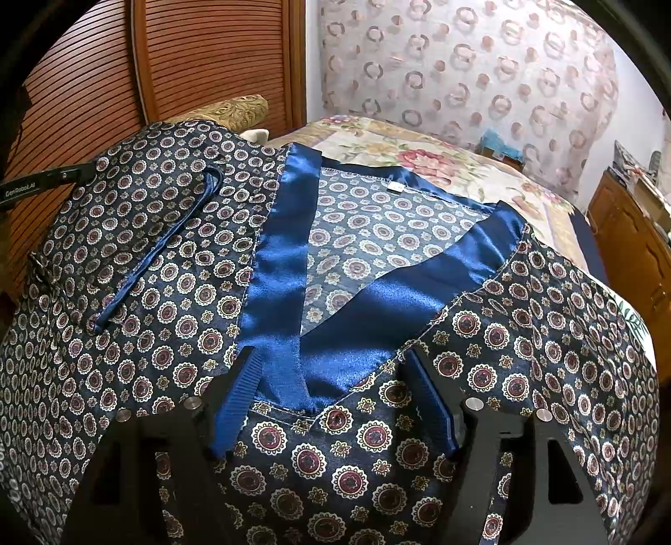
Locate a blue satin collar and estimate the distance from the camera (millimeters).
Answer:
(276, 268), 126 millimeters

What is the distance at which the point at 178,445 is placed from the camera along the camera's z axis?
0.05 m

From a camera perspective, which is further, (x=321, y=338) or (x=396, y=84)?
(x=396, y=84)

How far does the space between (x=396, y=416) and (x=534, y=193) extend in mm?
1191

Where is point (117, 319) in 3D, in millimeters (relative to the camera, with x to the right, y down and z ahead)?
(-116, 18, 102)

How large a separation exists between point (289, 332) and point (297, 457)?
0.166 feet

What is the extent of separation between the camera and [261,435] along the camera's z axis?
7.9cm

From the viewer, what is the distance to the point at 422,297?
0.379ft

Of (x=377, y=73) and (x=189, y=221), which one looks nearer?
(x=189, y=221)

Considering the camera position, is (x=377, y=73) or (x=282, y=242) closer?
(x=282, y=242)

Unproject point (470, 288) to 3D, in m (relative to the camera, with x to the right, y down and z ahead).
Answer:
(0.070, 0.001, 0.121)

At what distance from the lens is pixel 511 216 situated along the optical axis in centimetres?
16.8

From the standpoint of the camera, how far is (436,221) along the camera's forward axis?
157mm

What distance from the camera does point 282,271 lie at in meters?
0.12

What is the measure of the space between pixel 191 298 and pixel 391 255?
0.10m

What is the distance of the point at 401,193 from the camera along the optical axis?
6.96 inches

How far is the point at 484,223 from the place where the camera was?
0.516 feet

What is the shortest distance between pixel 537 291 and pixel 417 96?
1914 mm
